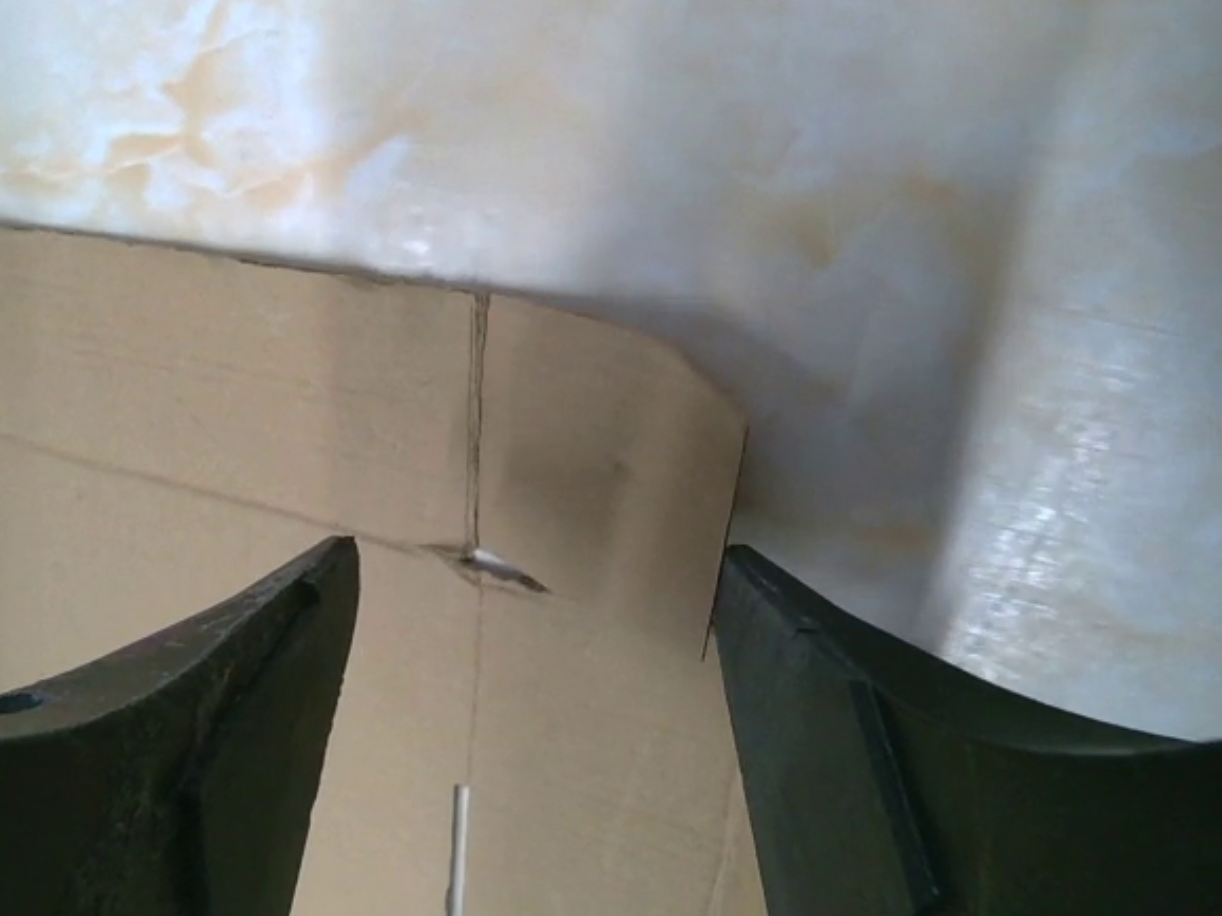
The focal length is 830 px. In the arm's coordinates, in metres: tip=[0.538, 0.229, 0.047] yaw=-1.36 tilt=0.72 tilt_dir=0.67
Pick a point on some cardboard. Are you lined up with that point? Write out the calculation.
Cardboard: pixel (117, 427)
Going straight down, the gripper lands at: (567, 523)
Gap right in the picture ≈ -0.124 m
Gap up in the picture ≈ 0.009 m
Picture right, in the arm's axes = (cos(yaw), sin(yaw)) = (cos(-1.36), sin(-1.36)) = (0.209, -0.978)
Picture up, in the arm's axes = (-sin(yaw), cos(yaw)) = (0.978, 0.209)
Move = gap right · picture right + gap up · picture up = -0.124 · (0.209, -0.978) + 0.009 · (0.978, 0.209) = (-0.017, 0.123) m
New position = tip + move = (0.538, 0.229) + (-0.017, 0.123) = (0.521, 0.352) m
Length of the move = √((-0.017)² + 0.123²) = 0.124 m
Lined up (within 0.02 m)? 0.124 ≥ 0.02, so no
